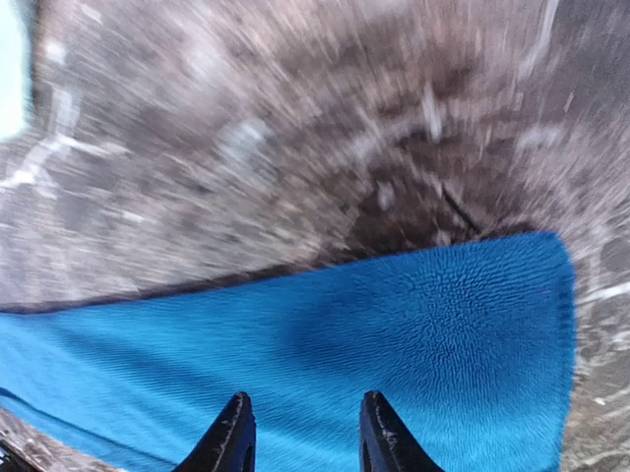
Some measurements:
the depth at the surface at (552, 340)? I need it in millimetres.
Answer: Approximately 84 millimetres
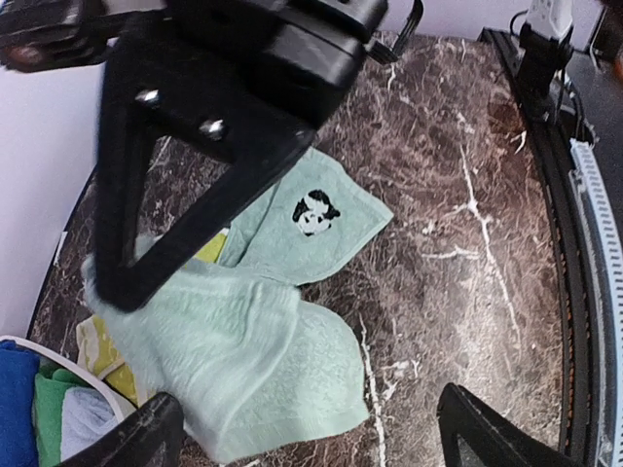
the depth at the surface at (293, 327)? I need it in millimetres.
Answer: Approximately 105 millimetres
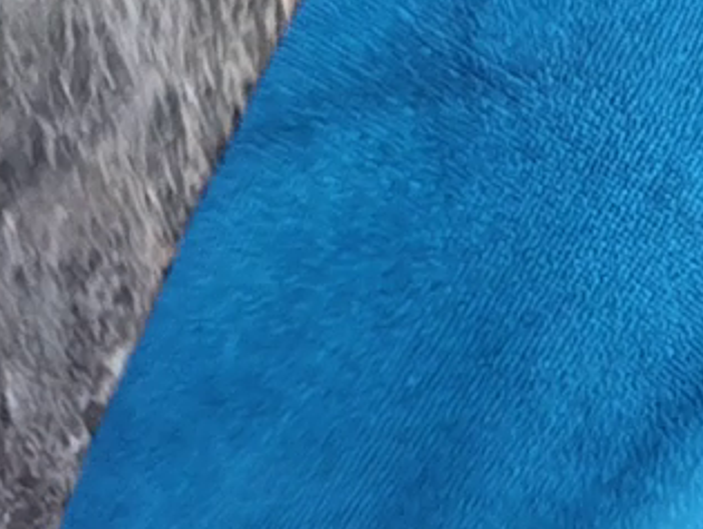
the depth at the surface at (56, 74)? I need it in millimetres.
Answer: Approximately 139 millimetres
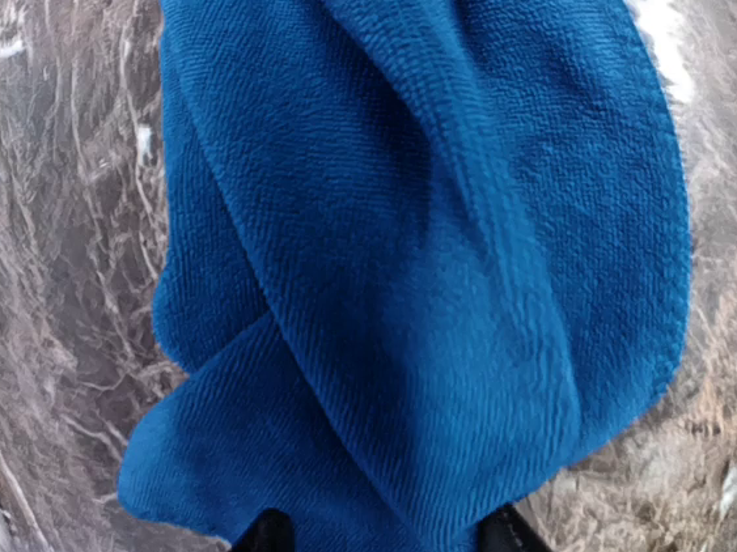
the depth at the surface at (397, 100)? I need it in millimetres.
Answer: Approximately 88 millimetres
